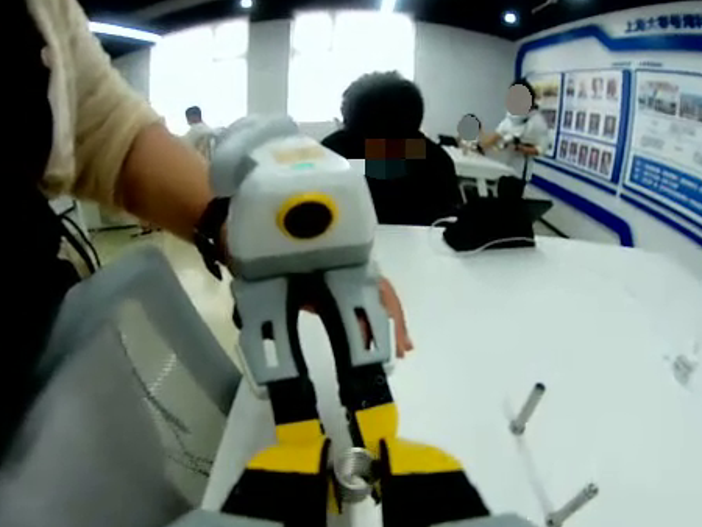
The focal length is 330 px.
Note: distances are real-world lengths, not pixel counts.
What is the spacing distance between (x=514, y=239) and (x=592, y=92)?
9.776ft

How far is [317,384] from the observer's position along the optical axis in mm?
307

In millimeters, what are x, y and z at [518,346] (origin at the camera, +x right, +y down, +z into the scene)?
(208, 101, 359)

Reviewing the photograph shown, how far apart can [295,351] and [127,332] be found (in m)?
0.170

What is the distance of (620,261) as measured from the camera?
2.083 feet

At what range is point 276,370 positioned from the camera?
0.479 ft

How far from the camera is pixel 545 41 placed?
2.788 meters

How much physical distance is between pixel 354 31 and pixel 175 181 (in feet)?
15.463

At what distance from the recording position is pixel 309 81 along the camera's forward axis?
13.411 ft

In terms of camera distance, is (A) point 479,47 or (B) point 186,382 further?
(A) point 479,47

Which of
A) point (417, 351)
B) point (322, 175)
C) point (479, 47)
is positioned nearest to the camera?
point (322, 175)

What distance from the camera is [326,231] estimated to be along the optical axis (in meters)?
0.152

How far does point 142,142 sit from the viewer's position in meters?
0.253

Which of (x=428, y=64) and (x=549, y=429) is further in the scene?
(x=428, y=64)

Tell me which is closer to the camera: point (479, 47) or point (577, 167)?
point (577, 167)

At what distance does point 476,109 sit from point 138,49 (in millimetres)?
5495

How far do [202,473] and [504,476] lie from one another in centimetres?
26.0

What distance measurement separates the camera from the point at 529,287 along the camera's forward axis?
0.496 meters

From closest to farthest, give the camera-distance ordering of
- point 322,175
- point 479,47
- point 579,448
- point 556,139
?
point 322,175
point 579,448
point 556,139
point 479,47

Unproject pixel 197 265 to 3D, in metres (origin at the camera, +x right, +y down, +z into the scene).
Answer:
(-1.253, 0.005, 2.470)

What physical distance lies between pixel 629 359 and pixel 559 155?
3488 millimetres

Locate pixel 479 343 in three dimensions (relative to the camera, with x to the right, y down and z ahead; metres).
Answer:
(0.156, 0.096, 0.366)

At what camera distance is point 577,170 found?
262.7cm
